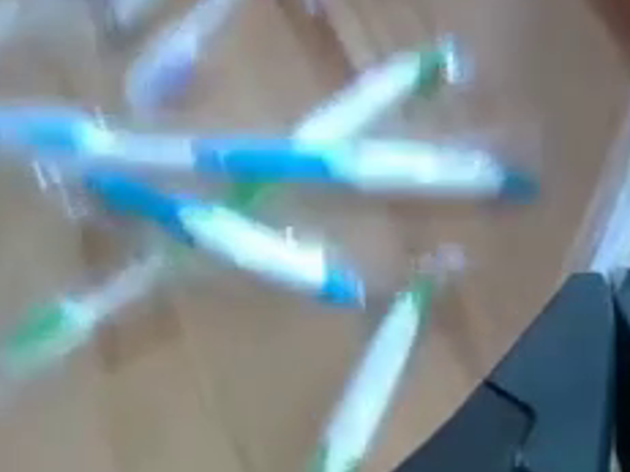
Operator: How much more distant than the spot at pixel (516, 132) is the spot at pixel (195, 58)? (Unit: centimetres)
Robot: 5.3 cm
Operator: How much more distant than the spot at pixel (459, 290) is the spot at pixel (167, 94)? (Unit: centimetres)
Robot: 5.7 cm
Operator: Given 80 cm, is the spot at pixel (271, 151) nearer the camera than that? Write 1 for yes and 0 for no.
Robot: 1
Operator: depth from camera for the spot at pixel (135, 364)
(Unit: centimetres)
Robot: 33.8 cm
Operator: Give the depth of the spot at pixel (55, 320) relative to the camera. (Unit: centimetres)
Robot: 35.2 cm
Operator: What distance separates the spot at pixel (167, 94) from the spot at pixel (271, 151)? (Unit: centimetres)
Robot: 5.6 cm
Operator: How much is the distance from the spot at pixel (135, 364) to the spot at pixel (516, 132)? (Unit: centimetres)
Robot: 15.6 cm
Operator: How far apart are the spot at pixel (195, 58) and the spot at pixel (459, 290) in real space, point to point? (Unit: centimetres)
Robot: 13.8 cm
